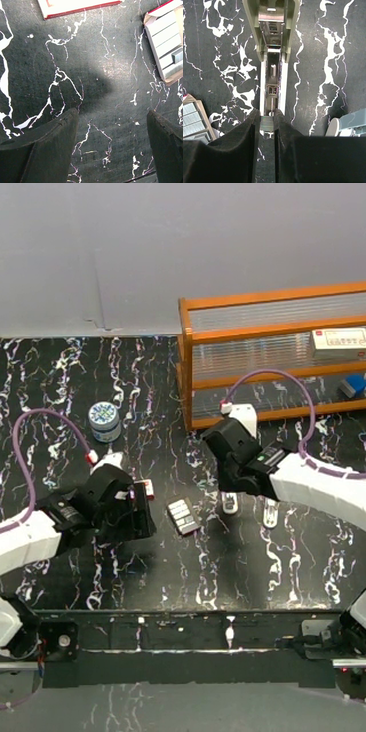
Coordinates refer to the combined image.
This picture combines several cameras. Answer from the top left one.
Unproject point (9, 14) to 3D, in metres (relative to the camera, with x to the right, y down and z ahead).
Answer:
(-0.063, -0.059, 0.136)

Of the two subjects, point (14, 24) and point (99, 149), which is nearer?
point (14, 24)

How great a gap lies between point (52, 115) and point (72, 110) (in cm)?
3.8

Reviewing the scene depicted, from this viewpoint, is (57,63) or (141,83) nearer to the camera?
(57,63)

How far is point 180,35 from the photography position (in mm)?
172

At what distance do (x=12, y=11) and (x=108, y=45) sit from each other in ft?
0.275

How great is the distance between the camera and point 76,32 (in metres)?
0.152

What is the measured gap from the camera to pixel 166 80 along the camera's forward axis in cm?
18.5

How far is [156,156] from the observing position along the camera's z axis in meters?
0.109

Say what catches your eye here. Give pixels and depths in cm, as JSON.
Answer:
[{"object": "bench", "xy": [13, 95], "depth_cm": 15.8}]

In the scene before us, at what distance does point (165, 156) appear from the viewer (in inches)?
3.56

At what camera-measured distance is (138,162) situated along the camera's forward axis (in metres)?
0.231

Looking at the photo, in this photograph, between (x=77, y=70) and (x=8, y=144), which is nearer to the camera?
(x=8, y=144)

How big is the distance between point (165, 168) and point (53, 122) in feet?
0.245

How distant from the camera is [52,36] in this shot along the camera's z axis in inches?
5.85

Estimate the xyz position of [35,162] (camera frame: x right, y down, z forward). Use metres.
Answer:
(-0.023, 0.031, 0.074)

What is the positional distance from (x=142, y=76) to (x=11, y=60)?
0.429ft

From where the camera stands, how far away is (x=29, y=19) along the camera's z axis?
0.141 metres
